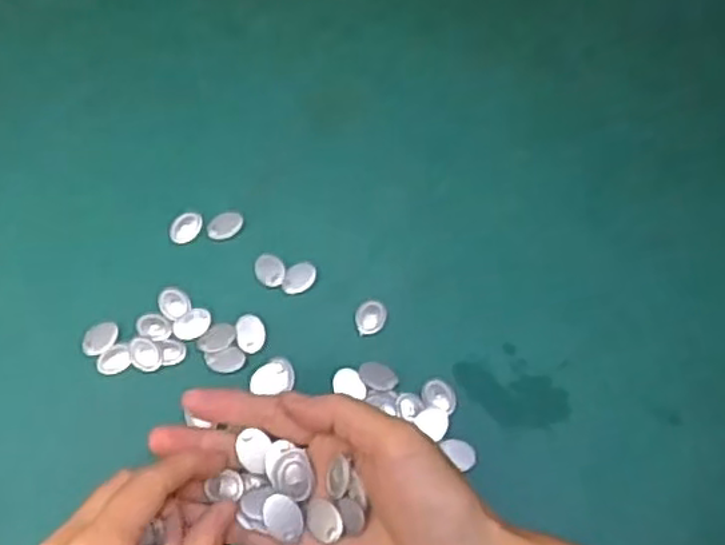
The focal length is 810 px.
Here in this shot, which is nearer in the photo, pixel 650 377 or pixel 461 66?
pixel 650 377

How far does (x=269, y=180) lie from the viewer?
44.6 centimetres

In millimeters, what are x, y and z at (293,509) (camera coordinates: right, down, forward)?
(-28, 96, 328)

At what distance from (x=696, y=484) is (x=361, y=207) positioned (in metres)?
0.216

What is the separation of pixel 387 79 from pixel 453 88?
0.039 m

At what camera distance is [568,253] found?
435 millimetres

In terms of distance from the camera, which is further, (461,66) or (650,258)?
(461,66)

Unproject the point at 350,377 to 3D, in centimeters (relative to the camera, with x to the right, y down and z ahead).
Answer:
(-0.6, 5.1, 39.5)

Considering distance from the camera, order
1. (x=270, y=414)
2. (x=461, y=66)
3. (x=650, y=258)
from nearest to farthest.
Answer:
(x=270, y=414)
(x=650, y=258)
(x=461, y=66)

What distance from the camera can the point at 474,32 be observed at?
503 mm

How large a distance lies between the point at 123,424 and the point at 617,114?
0.328 metres

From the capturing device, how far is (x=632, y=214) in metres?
0.453

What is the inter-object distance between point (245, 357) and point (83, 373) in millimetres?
80

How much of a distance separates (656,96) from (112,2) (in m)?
0.341

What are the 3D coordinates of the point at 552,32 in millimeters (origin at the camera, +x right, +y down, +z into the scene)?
(119, -151, 514)

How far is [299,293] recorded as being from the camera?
0.416 metres

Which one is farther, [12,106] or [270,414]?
[12,106]

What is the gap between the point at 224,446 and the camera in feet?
1.123

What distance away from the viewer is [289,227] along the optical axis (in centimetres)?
43.3

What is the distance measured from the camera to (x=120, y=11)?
1.645 ft

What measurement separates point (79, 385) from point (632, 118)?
34.4 centimetres

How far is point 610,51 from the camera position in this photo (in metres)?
0.509

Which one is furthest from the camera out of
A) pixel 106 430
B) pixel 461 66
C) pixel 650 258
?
pixel 461 66
